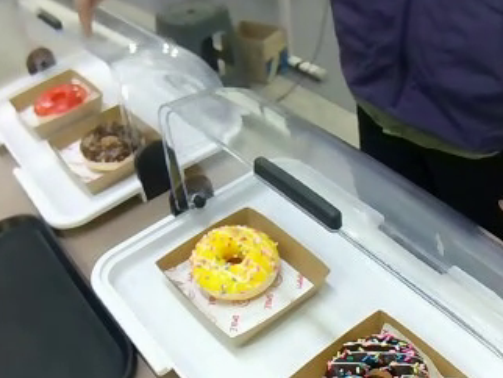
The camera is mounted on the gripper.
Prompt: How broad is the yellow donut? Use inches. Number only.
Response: 3.4

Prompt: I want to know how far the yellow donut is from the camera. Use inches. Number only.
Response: 22.9

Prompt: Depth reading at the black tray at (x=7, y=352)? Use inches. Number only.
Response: 22.8

